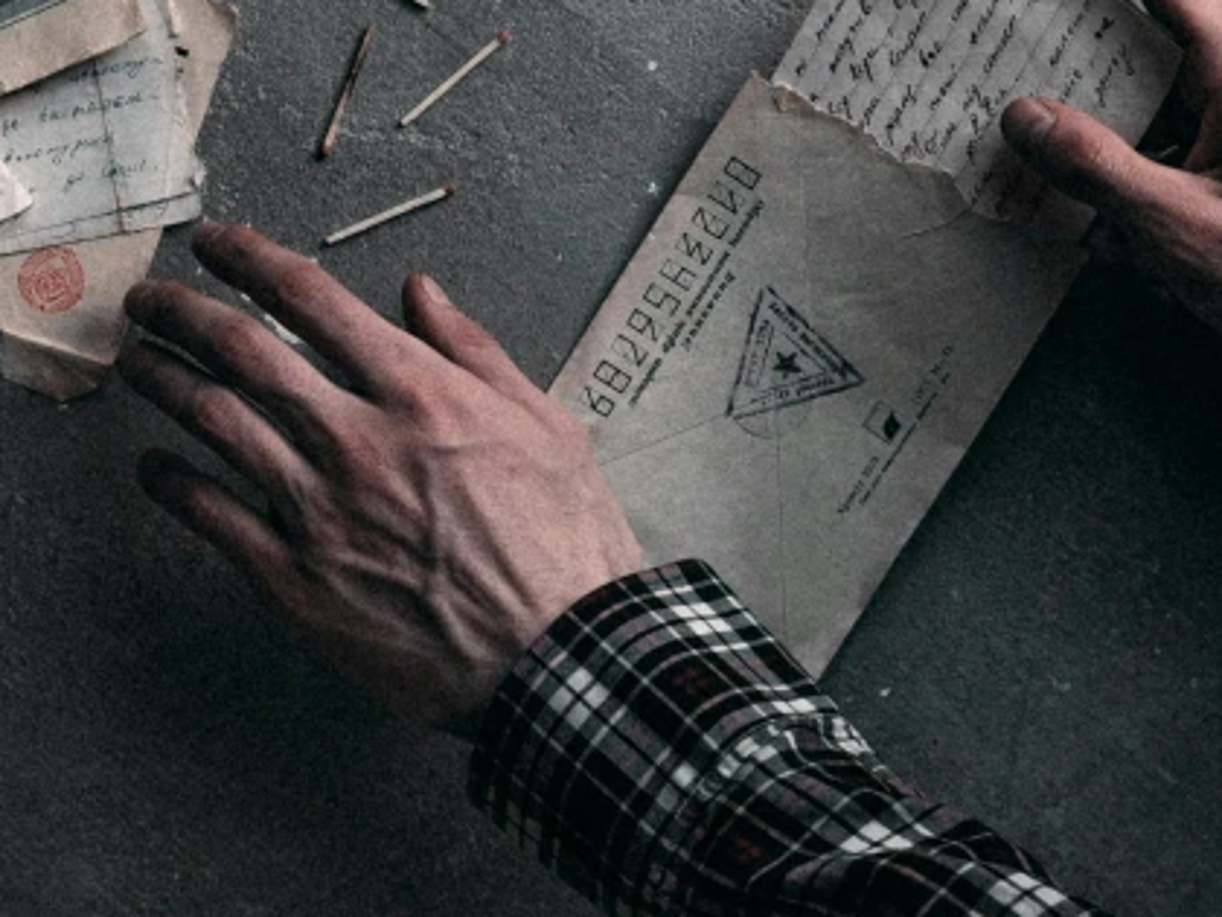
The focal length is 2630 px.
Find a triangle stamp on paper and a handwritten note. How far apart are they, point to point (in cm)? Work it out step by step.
Triangle stamp on paper: pixel (784, 362), depth ≈ 78.4 cm
Handwritten note: pixel (970, 45), depth ≈ 78.3 cm
Offset across the image ≈ 11.0 cm
Depth offset = 78.4 - 78.3 = 0.1 cm
Total distance = √(offset across the image² + depth offset²) = √(11.0² + 0.1²) = 11.0 cm
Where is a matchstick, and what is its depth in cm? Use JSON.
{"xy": [391, 213], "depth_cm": 78.4}
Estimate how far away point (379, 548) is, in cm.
71.0
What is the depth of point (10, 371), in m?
0.772
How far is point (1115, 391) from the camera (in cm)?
79.5
